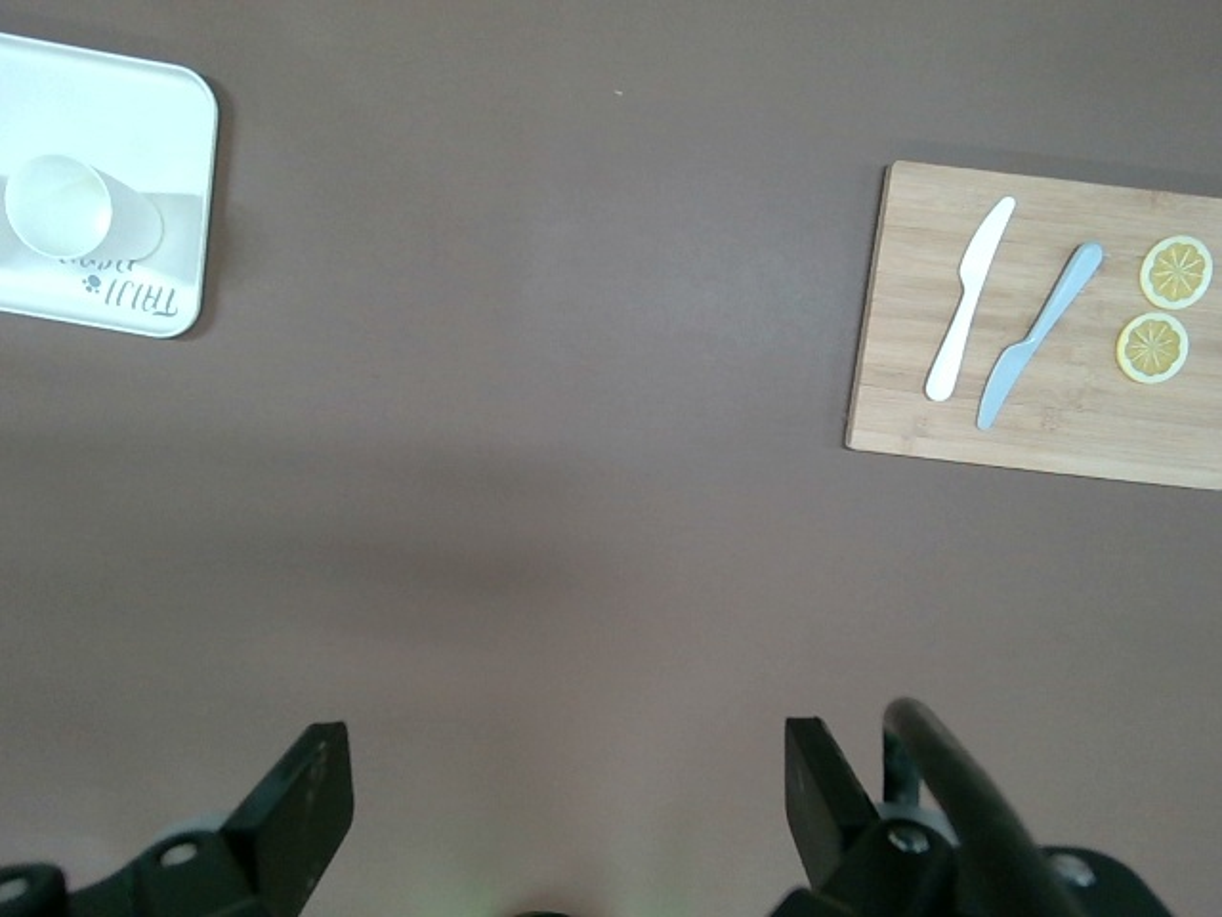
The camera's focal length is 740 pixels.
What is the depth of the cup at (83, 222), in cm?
54.9
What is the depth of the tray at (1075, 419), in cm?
60.9
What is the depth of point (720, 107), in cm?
60.6
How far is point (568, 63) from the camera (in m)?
0.602
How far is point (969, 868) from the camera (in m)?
0.095
